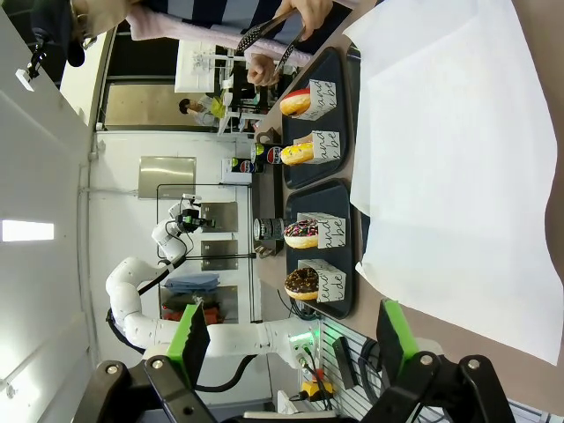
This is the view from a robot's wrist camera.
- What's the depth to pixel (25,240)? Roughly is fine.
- 2.0 meters
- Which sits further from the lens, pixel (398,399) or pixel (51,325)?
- pixel (51,325)
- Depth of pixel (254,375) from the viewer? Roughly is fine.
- 3.4 meters
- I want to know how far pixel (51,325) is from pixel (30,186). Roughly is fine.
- 1.2 meters
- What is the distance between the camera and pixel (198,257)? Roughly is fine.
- 3.5 meters
